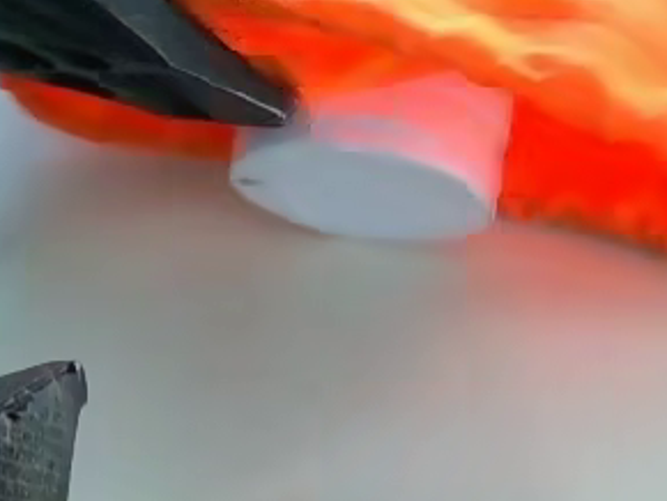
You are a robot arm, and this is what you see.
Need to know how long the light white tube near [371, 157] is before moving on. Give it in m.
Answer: ~0.042 m
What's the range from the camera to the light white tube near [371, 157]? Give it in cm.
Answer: ~13.6 cm
